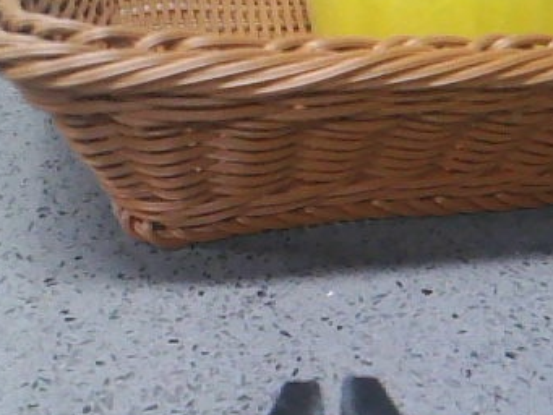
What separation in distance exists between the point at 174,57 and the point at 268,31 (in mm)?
170

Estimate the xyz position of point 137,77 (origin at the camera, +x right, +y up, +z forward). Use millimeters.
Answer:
(-28, 27, 168)

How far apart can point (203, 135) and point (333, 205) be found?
0.052 meters

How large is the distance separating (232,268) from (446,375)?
6.5 centimetres

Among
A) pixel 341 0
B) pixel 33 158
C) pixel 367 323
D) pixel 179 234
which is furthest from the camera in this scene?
pixel 341 0

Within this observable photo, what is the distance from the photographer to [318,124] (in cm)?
19.2

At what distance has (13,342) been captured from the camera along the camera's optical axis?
189 mm

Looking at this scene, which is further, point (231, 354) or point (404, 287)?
point (404, 287)

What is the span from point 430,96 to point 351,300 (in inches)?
2.23

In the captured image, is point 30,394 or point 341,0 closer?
point 30,394

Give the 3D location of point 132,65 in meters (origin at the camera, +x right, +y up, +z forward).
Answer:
(-0.029, 0.029, 0.169)

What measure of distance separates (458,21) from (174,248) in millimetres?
123

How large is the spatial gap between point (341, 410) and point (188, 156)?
0.105 m

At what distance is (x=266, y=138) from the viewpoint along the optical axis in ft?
0.637

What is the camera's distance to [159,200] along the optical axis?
210mm

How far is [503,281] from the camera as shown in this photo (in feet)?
0.705

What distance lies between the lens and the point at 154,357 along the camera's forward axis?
0.611ft

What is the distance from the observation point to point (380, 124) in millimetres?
195

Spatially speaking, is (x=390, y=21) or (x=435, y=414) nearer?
(x=435, y=414)

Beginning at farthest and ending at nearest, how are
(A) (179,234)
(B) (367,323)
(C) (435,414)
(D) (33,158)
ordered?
1. (D) (33,158)
2. (A) (179,234)
3. (B) (367,323)
4. (C) (435,414)

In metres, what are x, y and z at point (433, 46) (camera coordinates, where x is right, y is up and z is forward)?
(0.036, 0.037, 0.182)

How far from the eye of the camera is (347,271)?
0.216 meters

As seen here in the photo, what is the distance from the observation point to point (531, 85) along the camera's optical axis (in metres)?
0.181
